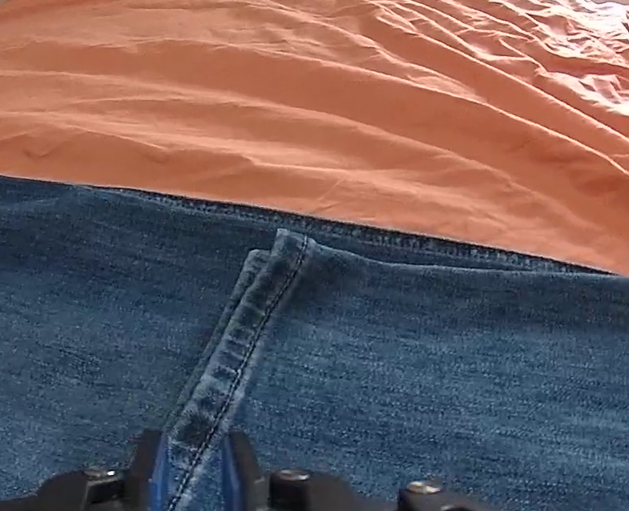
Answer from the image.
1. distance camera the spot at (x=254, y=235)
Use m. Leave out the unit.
0.281
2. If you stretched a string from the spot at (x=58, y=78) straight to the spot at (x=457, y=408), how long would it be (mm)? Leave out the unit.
440
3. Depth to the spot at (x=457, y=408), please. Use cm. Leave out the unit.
21.1
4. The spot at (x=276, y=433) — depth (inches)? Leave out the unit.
7.8
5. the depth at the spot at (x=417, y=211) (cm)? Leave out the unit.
32.1
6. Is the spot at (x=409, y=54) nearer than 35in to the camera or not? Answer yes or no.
yes
